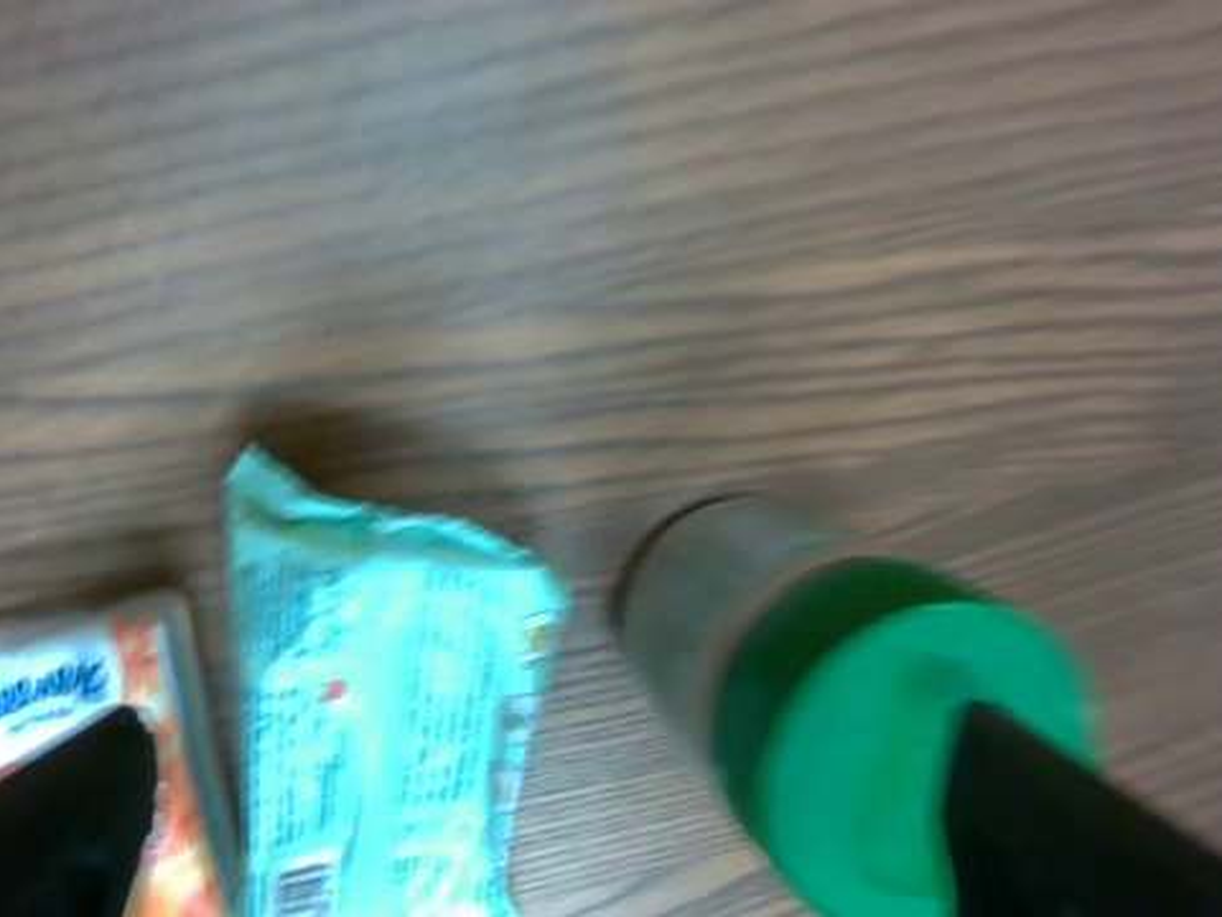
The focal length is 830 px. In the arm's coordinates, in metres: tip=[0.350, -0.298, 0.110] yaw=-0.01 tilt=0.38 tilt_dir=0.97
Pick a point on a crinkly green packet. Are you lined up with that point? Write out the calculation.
Crinkly green packet: at (398, 610)
Spot straight below the gripper: (438, 564)
Gap right in the image ≈ -0.009 m
Gap up in the image ≈ -0.010 m
Image right, in the arm's axes = (cos(yaw), sin(yaw)) = (cos(-0.01), sin(-0.01)) = (1.000, -0.010)
Image up, in the arm's axes = (-sin(yaw), cos(yaw)) = (0.010, 1.000)
Move = gap right × image right + gap up × image up = -0.009 × (1.000, -0.010) + (-0.010) × (0.010, 1.000) = (-0.009, -0.010) m
New position = tip + move = (0.350, -0.298) + (-0.009, -0.010) = (0.341, -0.308) m
Length of the move = √((-0.009)² + (-0.010)²) = 0.013 m
Lined up (within 0.02 m)? 0.013 < 0.02, so yes
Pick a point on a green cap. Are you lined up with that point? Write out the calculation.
Green cap: at (861, 666)
Spot straight below the gripper: (438, 564)
Gap right in the image ≈ 0.064 m
Gap up in the image ≈ -0.006 m
Image right, in the arm's axes = (cos(yaw), sin(yaw)) = (cos(-0.01), sin(-0.01)) = (1.000, -0.010)
Image up, in the arm's axes = (-sin(yaw), cos(yaw)) = (0.010, 1.000)
Move = gap right × image right + gap up × image up = 0.064 × (1.000, -0.010) + (-0.006) × (0.010, 1.000) = (0.064, -0.007) m
New position = tip + move = (0.350, -0.298) + (0.064, -0.007) = (0.414, -0.305) m
Length of the move = √(0.064² + (-0.007)²) = 0.064 m
Lined up (within 0.02 m)? 0.064 ≥ 0.02, so no
